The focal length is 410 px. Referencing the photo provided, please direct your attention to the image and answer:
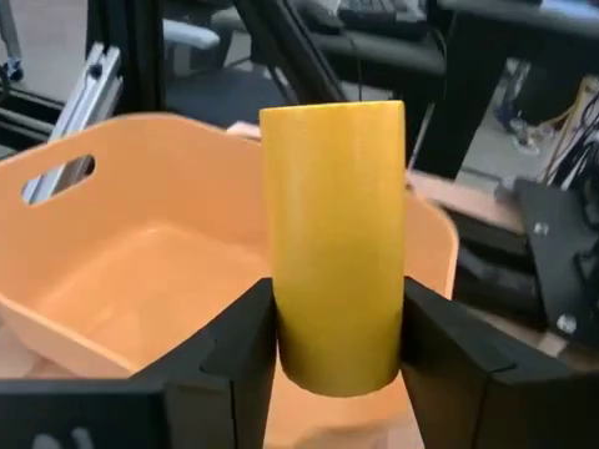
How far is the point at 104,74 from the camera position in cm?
25.4

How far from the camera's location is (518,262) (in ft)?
0.955

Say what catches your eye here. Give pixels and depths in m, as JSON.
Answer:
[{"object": "yellow block", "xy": [335, 237], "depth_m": 0.080}]

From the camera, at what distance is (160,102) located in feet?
0.924

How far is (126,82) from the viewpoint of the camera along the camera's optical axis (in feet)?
0.872

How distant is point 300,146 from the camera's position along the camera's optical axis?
3.07 inches

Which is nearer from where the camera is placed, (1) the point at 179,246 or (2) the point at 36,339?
(2) the point at 36,339

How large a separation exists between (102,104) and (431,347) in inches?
10.14

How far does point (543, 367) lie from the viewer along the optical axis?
6.1 cm

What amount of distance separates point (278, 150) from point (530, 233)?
293mm

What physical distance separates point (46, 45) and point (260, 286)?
320.9cm

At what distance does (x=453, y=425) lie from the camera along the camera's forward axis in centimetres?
6.8

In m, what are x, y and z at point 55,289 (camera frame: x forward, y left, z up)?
(0.216, 0.134, -0.036)

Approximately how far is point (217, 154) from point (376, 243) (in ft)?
0.605

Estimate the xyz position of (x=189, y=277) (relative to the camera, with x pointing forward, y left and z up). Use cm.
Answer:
(24.6, 6.8, -3.3)

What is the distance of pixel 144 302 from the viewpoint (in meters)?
0.225

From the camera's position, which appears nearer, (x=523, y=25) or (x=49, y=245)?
(x=49, y=245)

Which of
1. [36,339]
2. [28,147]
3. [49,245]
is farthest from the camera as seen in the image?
[28,147]
